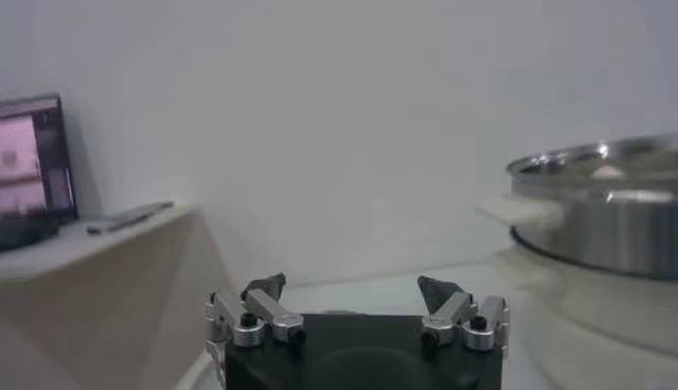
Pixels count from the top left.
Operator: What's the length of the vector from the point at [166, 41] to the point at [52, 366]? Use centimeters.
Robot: around 77.4 centimeters
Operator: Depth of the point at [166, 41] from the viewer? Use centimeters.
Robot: around 67.3 centimeters
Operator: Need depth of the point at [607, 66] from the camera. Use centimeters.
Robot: around 61.5 centimeters
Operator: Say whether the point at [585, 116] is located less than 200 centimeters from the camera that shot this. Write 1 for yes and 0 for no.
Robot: 1
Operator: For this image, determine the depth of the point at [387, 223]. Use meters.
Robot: around 0.689 meters
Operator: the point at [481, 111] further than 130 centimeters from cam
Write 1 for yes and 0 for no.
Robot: 0
